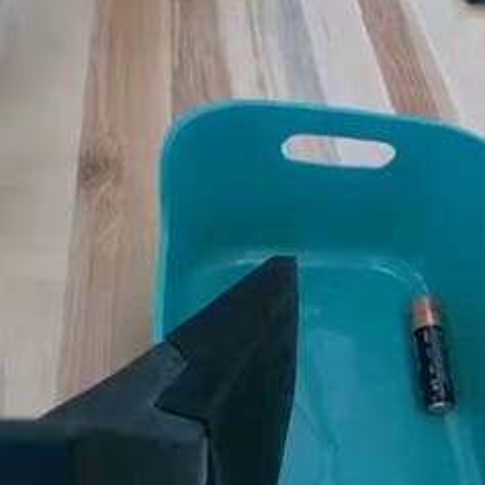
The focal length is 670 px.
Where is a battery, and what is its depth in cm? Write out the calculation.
Position in the image: (430, 332)
Opposite edges: (423, 297), (439, 412)
Apparent span = sqrt((439 - 423)^2 + (412 - 297)^2) = 116 px
Physical span ≈ 4.9 cm
Distance = focal length * physical span / apparent span = 670 * 4.9 / 116 = 28.3 cm
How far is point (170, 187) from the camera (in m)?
0.234
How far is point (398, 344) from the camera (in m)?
0.289
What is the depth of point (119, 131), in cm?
32.9
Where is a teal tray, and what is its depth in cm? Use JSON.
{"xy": [412, 228], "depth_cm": 30.1}
